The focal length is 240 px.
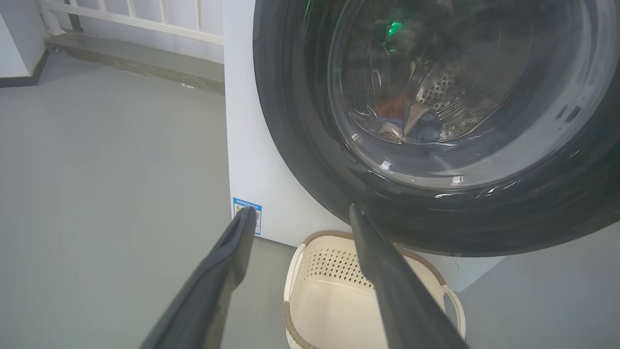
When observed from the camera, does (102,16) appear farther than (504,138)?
Yes

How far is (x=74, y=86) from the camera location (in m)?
0.93

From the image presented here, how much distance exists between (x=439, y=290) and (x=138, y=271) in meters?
0.59

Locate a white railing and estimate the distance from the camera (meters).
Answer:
(148,24), 0.990 meters

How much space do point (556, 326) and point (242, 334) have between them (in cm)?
71.9

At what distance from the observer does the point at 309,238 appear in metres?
0.45

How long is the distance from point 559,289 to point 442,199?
61.6cm

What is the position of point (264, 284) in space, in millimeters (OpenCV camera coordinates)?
(-96, 244, 502)

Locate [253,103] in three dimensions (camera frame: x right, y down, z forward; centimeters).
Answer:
(-8.6, -10.0, 35.8)

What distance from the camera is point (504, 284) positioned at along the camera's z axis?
1.950 ft

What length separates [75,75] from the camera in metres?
0.99

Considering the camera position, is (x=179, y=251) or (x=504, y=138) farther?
(x=179, y=251)

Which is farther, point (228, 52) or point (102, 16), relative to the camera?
point (102, 16)

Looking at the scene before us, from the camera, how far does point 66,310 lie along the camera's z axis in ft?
1.30

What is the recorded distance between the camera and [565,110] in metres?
0.29

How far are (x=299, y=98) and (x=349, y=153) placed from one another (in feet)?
0.37

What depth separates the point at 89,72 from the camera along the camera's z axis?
3.357 ft

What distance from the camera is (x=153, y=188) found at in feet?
2.13
